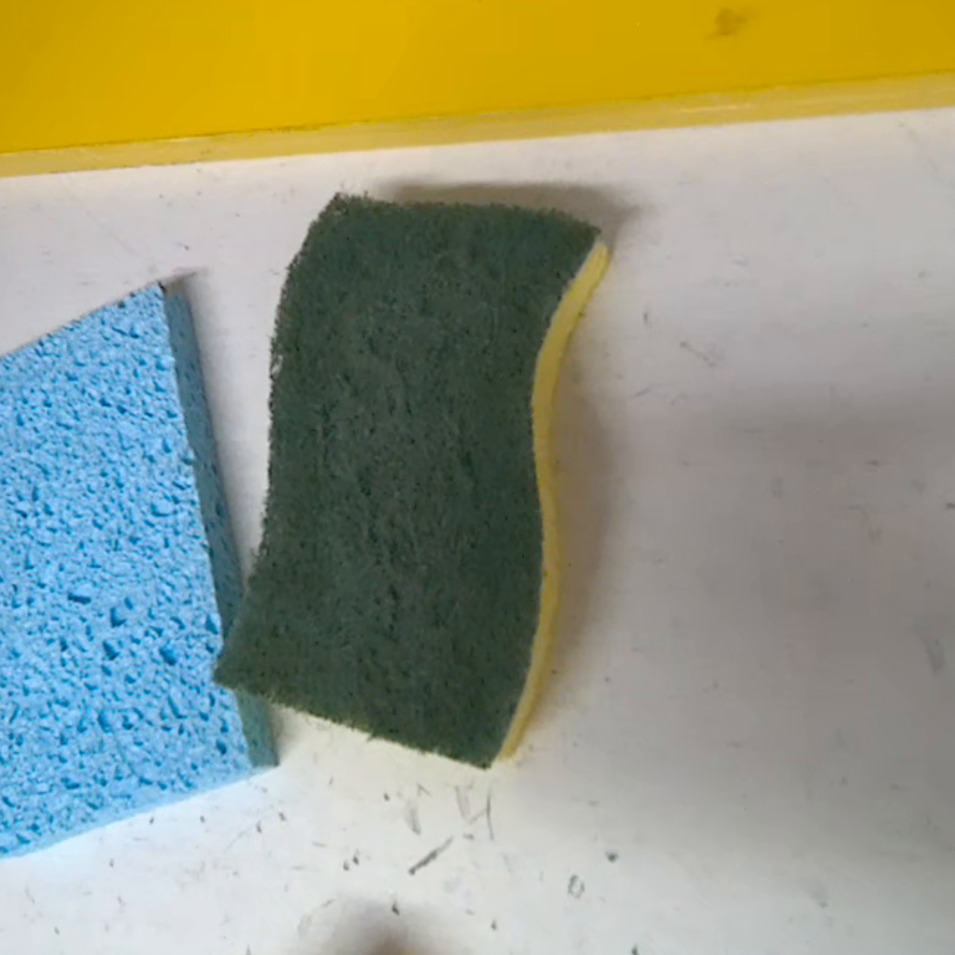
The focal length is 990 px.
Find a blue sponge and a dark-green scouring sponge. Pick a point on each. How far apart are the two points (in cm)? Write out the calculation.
Blue sponge: pixel (94, 558), depth ≈ 24.4 cm
Dark-green scouring sponge: pixel (389, 632), depth ≈ 20.5 cm
Offset across the image ≈ 7.6 cm
Depth offset = 24.4 - 20.5 = 3.9 cm
Straight-line distance = √(offset across the image² + depth offset²) = √(7.6² + 3.9²) = 8.5 cm
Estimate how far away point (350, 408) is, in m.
0.220
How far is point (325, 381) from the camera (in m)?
0.224
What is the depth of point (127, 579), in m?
0.240
